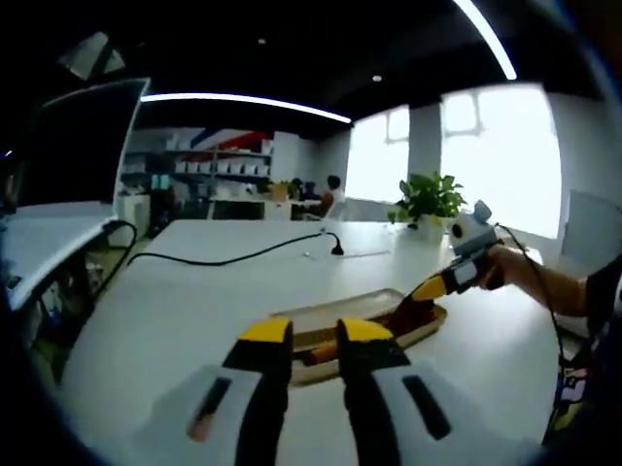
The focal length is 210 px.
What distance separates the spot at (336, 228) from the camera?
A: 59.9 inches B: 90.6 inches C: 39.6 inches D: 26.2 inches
C
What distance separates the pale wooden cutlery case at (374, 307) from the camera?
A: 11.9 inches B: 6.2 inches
A
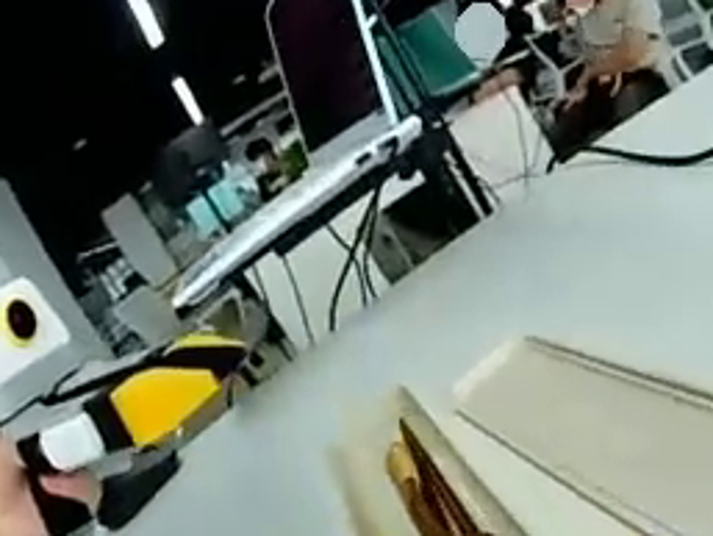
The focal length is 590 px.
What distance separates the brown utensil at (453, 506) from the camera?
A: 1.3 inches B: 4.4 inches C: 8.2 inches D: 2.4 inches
C
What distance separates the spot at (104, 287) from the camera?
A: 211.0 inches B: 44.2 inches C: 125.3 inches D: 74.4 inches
A
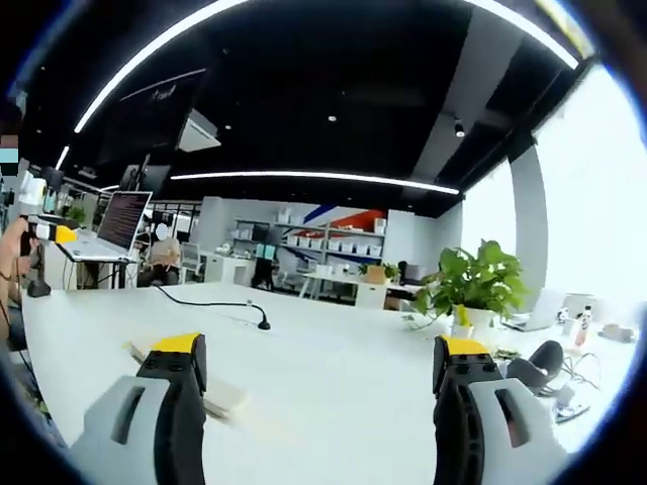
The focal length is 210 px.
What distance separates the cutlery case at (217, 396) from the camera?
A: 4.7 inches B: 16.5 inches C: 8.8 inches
C
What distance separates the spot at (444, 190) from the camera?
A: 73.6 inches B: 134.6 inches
B
